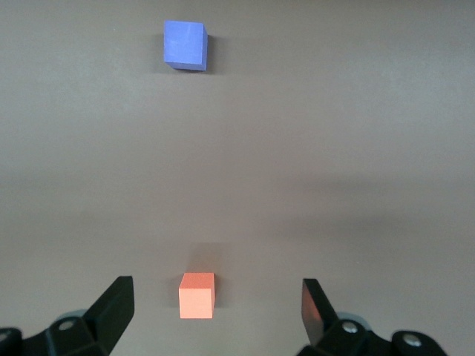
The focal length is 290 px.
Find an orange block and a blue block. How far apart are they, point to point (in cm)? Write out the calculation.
Orange block: at (197, 287), depth ≈ 53.5 cm
Blue block: at (185, 38), depth ≈ 43.8 cm
Gap across the image ≈ 41.8 cm
Depth gap = 53.5 - 43.8 = 9.7 cm
Straight-line distance = sqrt(gap across the image^2 + depth gap^2) = sqrt(41.8^2 + 9.7^2) = 42.9 cm
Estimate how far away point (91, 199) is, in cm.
55.2
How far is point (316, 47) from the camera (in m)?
0.498
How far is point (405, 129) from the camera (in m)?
0.528
